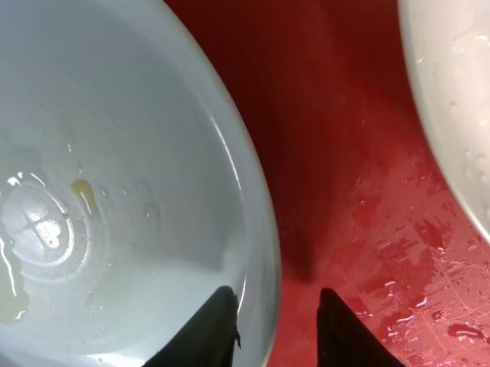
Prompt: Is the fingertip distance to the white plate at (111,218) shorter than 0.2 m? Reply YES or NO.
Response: YES.

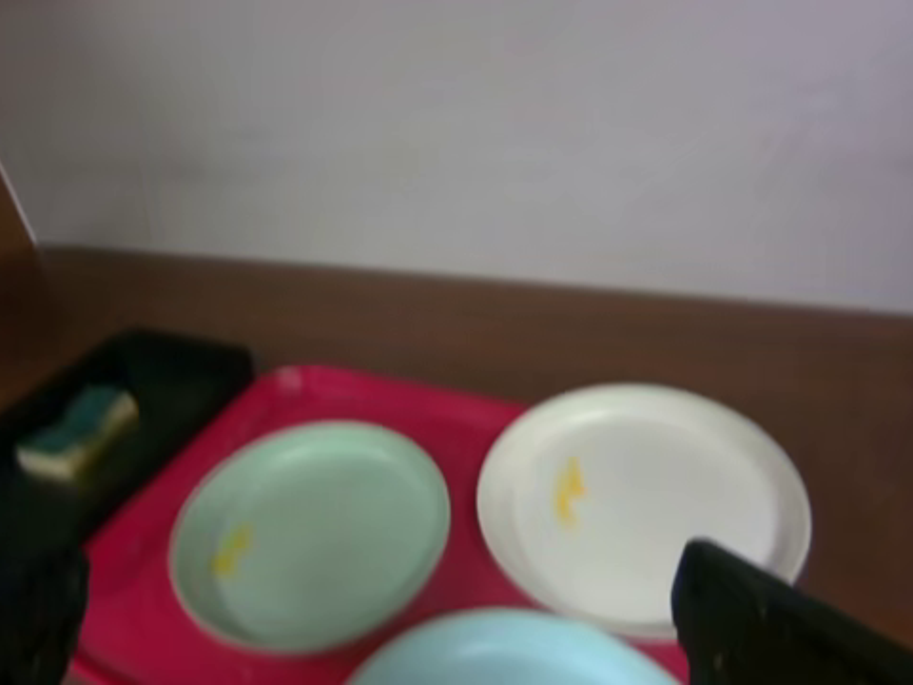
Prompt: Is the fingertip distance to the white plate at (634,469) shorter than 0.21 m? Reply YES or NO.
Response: NO.

